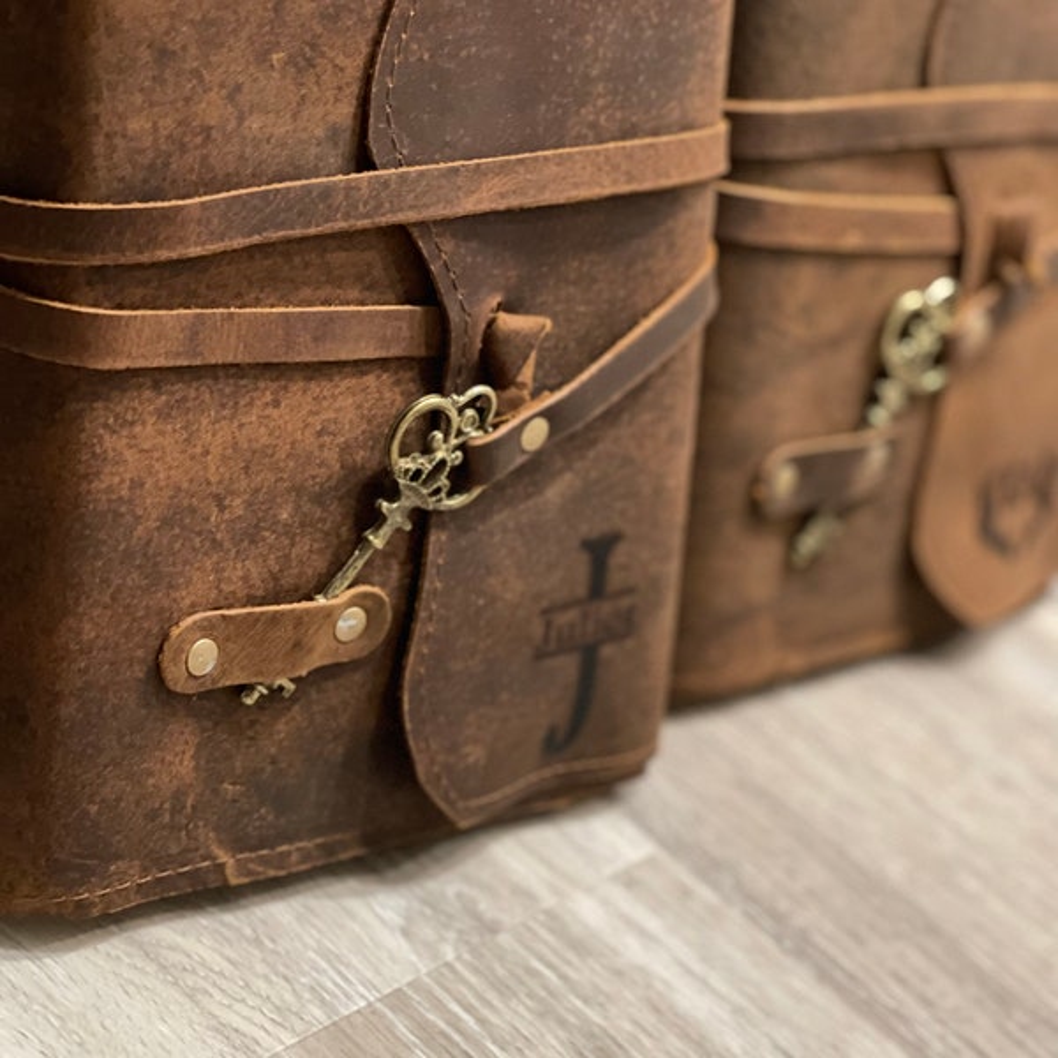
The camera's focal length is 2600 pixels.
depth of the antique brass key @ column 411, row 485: 0.532 m
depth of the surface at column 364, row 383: 0.523 m
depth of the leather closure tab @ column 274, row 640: 0.530 m
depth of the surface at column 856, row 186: 0.601 m
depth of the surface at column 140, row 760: 0.529 m
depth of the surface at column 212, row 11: 0.482 m
